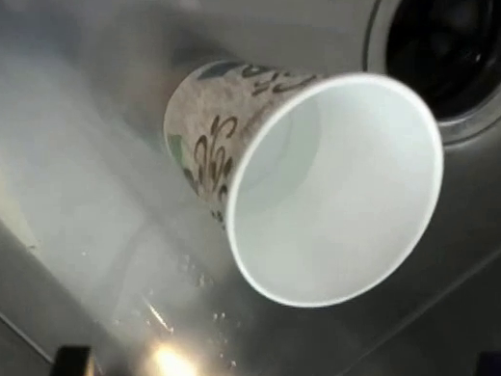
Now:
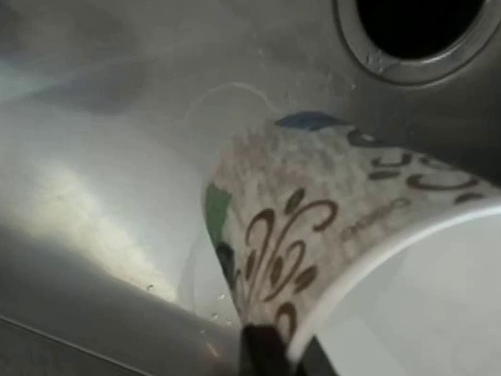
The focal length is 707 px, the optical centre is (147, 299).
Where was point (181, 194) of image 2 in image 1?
[149, 162]
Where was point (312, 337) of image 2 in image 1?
moved
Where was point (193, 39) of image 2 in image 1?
out of view
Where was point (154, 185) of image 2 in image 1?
[124, 141]
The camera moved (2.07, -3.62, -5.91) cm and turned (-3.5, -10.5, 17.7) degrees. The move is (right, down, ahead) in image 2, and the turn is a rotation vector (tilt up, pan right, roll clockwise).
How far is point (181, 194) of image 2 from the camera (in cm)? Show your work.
Same point in image 1: (149, 162)
Lens distortion: small
Corrected for the turn = (149, 162) rotated by (3.5, 10.5, -17.7) degrees = (229, 101)
Disparity in y = 101 - 194 = -93 px
Pixels from centre = 101 - 299 = -198 px
Depth = (focal length × move down - pixels from centre × move ahead) / disparity = (707 × (-3.62) - (-198) × (-5.91)) / (-93) = (-2559.34 - 1170.18) / (-93) = -3729.52 / (-93) = 40.1 cm
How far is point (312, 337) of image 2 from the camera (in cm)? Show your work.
Same point in image 1: it moved, so can't triangulate
Depth by eye ≈ 15.6 cm
